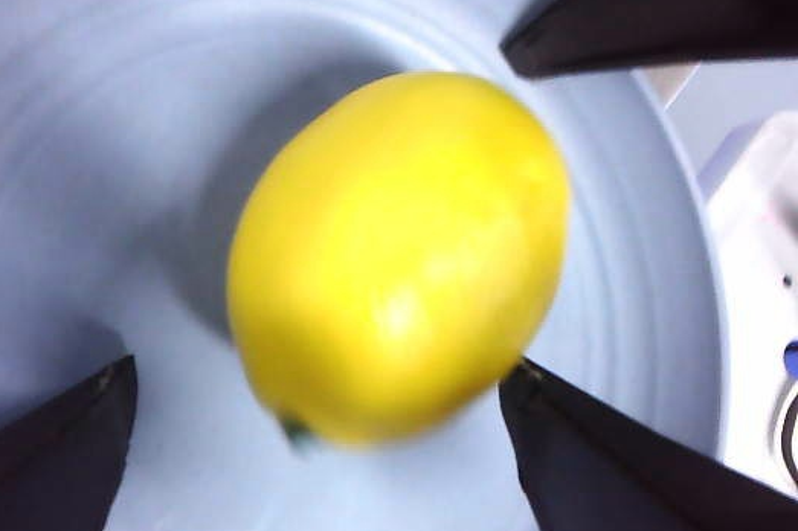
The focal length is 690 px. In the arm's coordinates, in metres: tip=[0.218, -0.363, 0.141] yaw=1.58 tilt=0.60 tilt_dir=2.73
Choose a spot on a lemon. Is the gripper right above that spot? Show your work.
Lemon: pixel (395, 258)
Going straight down, the gripper lands at: (320, 377)
Error right in the picture ≈ 0.000 m
Error up in the picture ≈ 0.017 m
Picture right, in the arm's axes = (cos(yaw), sin(yaw)) = (cos(1.58), sin(1.58)) = (-0.009, 1.000)
Picture up, in the arm's axes = (-sin(yaw), cos(yaw)) = (-1.000, -0.009)
Move = error right * picture right + error up * picture up = 0.000 * (-0.009, 1.000) + 0.017 * (-1.000, -0.009) = (-0.017, 0.000) m
New position = tip + move = (0.218, -0.363) + (-0.017, 0.000) = (0.201, -0.363) m
Distance to move = sqrt((-0.017)^2 + 0.000^2) = 0.017 m
Lined up (within 0.02 m)? 0.017 < 0.02, so yes
